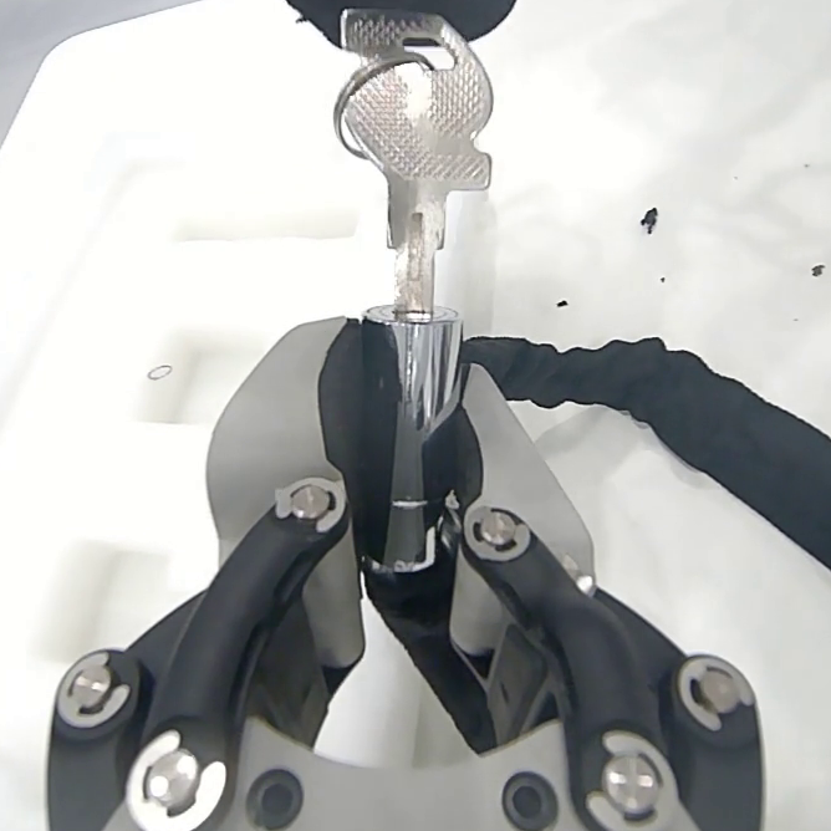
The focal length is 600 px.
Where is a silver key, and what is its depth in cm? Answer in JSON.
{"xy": [413, 117], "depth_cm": 9.4}
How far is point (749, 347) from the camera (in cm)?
23.8
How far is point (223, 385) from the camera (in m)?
0.251
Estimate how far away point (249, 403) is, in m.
0.093
